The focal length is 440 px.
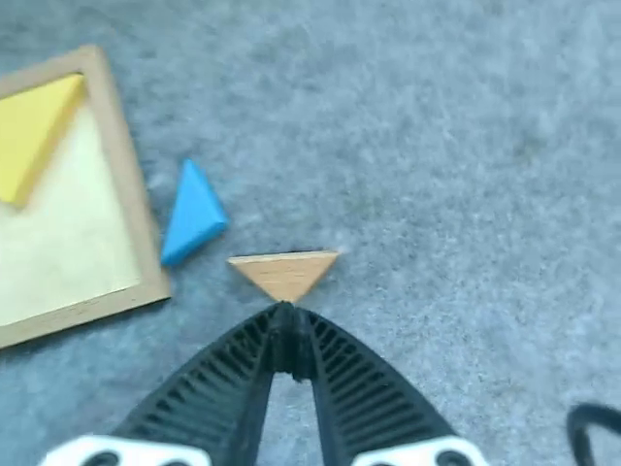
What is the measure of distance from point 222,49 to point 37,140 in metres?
0.09

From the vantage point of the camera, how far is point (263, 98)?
7.76 inches

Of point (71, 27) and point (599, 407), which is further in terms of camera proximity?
point (71, 27)

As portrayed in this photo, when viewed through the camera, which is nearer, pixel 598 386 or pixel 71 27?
pixel 598 386

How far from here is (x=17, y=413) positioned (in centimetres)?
19.7

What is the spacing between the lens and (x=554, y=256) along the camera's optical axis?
18.6cm

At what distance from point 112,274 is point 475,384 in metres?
0.17

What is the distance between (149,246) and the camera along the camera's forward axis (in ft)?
0.62

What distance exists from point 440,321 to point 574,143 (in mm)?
95

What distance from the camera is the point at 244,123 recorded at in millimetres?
197

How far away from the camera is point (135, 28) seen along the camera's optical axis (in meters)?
0.20

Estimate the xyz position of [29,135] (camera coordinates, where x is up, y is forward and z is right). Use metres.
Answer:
(0.044, 0.196, -0.131)

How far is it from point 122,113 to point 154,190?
3.9 cm

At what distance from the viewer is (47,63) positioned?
7.85 inches

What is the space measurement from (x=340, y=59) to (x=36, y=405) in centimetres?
20.6

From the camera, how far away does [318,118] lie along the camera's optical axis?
0.638ft

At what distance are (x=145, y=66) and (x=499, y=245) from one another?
177 mm

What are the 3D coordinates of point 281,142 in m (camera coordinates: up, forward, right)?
(0.041, 0.195, -0.018)

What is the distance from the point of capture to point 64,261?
19.7cm

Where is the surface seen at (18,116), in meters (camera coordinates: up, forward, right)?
(0.053, 0.197, -0.136)
